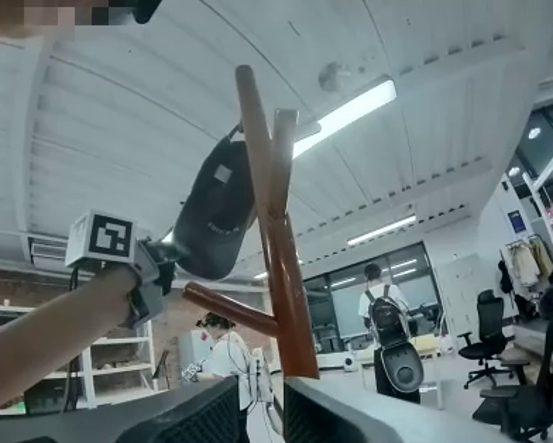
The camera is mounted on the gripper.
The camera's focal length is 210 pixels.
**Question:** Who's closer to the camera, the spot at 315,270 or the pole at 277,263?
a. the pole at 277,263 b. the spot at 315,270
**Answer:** a. the pole at 277,263

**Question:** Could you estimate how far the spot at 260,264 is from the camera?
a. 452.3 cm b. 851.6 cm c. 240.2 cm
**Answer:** a. 452.3 cm

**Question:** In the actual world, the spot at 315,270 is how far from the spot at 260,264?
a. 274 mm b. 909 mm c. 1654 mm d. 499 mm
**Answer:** c. 1654 mm

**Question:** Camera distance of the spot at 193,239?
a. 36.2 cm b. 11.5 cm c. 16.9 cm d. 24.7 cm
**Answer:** a. 36.2 cm

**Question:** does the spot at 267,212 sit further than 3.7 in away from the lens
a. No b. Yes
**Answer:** b. Yes

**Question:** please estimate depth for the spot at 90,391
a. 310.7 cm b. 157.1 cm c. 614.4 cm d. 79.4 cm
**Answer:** b. 157.1 cm

